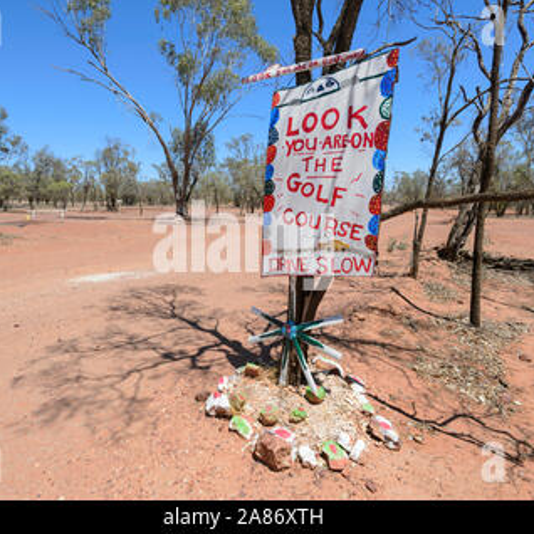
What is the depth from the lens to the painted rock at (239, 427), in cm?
235.4
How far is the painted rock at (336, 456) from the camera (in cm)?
211.1
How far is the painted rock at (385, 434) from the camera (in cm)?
235.5
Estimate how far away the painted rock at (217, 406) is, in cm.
254.3
